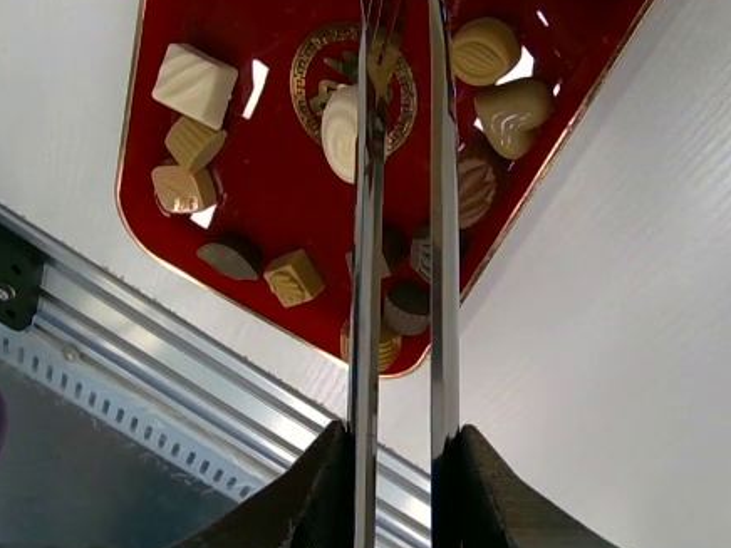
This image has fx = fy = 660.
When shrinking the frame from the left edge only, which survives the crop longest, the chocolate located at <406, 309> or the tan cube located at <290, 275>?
The chocolate
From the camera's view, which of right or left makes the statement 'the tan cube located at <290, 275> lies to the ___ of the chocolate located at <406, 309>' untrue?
Right
